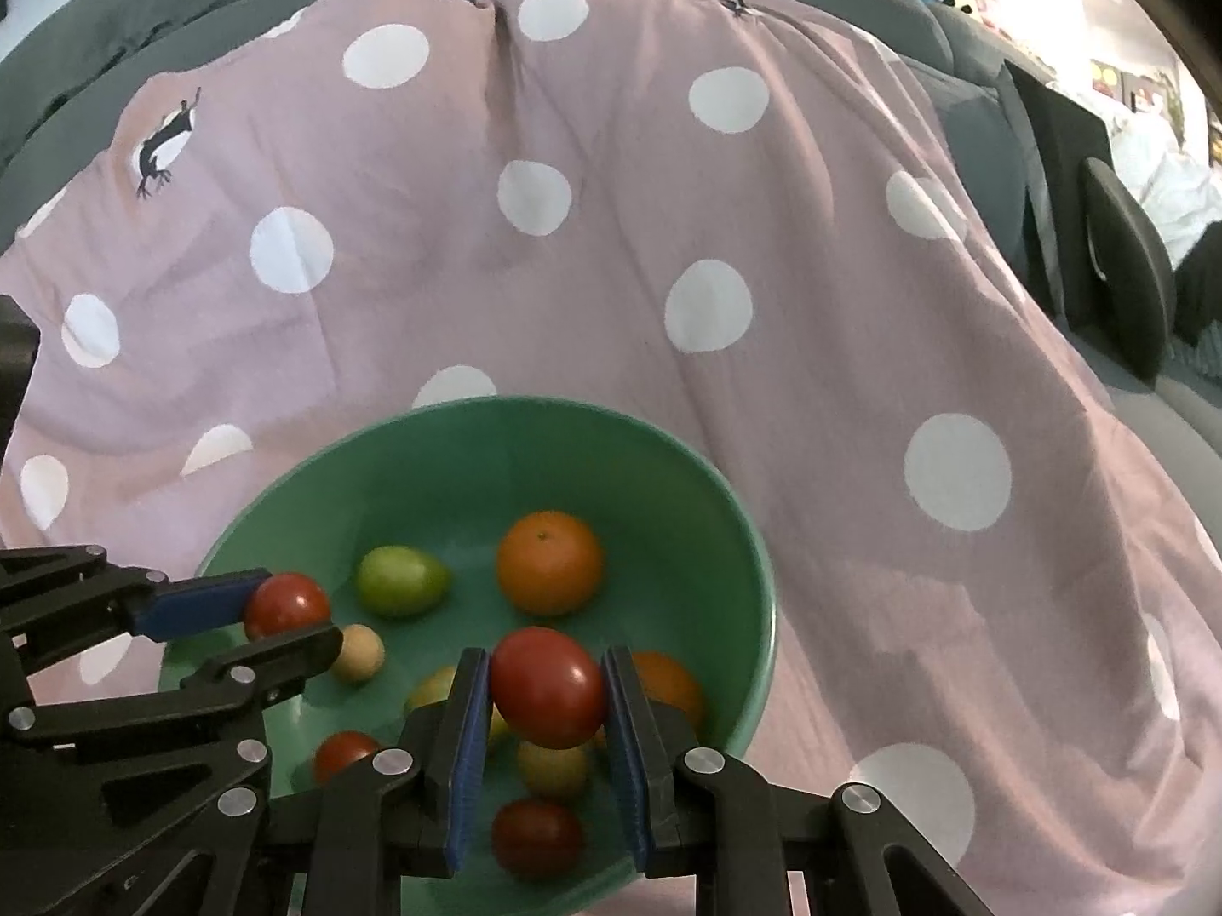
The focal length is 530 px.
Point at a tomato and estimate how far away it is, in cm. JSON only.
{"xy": [547, 687], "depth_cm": 10.4}
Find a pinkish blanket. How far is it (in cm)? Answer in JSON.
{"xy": [666, 203], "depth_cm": 32.4}
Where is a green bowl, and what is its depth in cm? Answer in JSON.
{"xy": [438, 479], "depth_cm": 24.1}
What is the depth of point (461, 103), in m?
0.30
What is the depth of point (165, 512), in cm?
32.3
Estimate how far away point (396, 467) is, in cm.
23.4
